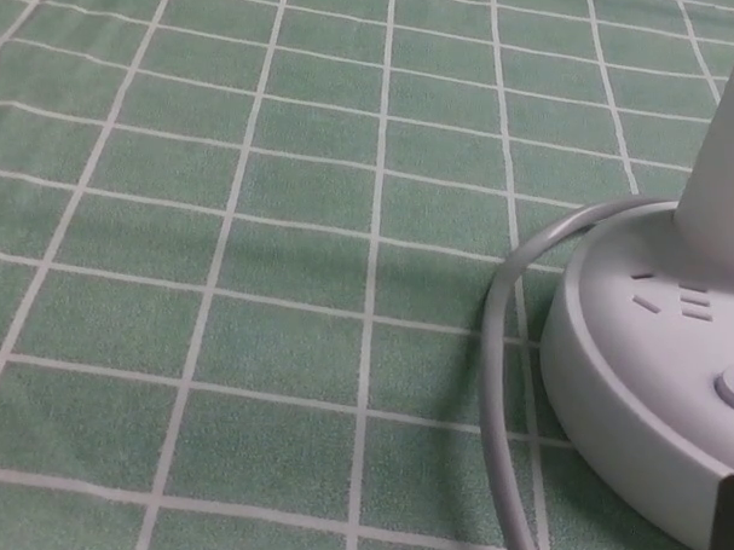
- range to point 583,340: 0.294 m.
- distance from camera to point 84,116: 0.389 m.
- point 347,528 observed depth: 0.267 m.
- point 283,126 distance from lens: 0.404 m.
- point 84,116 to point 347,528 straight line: 0.195 m.
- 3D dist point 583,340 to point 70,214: 0.164 m.
